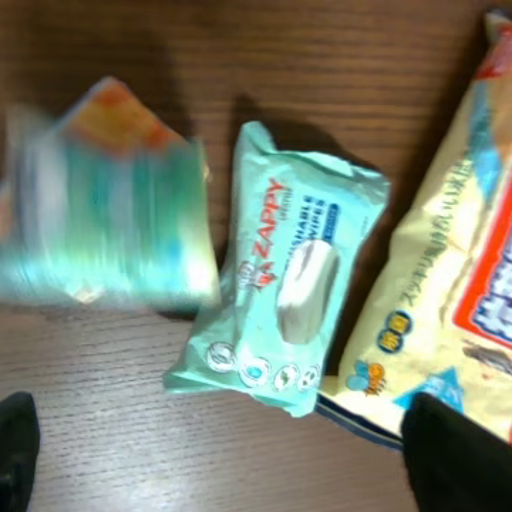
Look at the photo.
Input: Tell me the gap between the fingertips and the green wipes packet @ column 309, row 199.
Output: Around 11.8 cm.
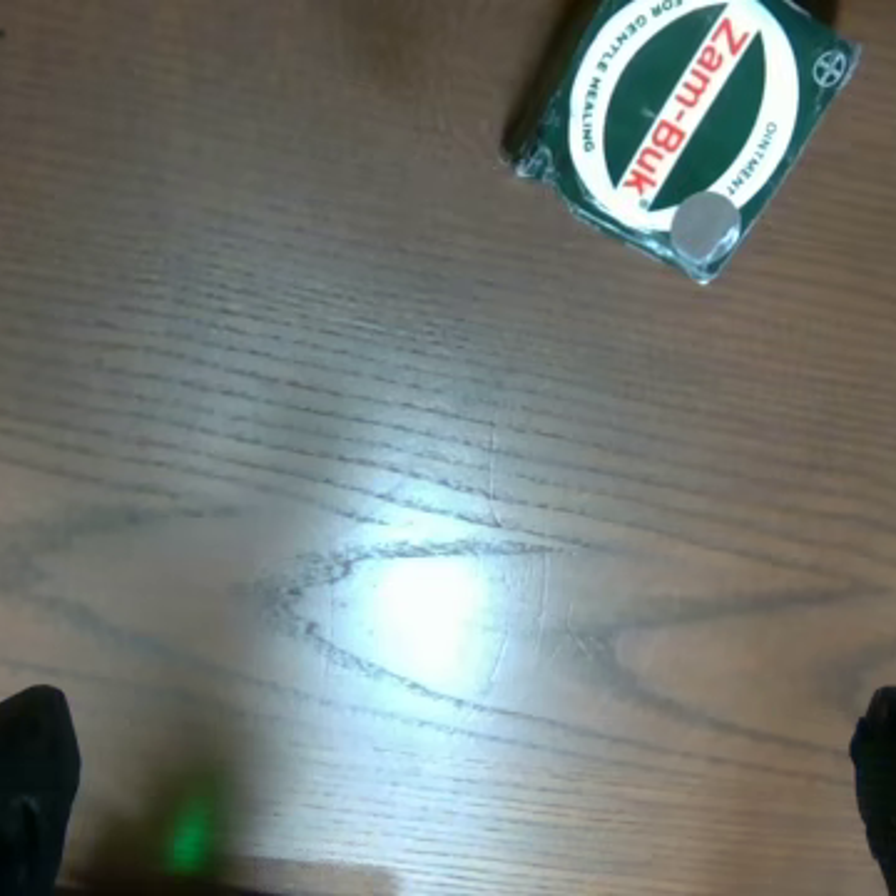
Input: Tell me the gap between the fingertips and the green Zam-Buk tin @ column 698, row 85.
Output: Around 16.0 cm.
